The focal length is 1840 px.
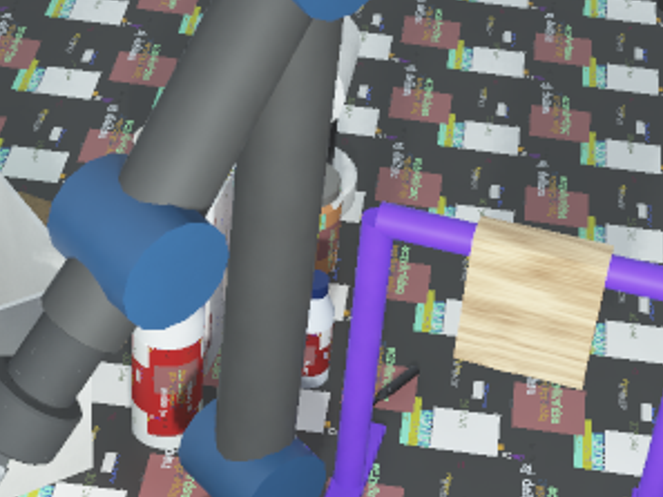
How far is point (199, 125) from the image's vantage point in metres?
1.180

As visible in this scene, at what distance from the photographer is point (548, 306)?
1449 millimetres

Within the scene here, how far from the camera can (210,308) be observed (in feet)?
5.618

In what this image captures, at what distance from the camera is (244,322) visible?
136.4 centimetres

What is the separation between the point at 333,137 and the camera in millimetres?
1934

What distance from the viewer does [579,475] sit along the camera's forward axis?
1.690 m
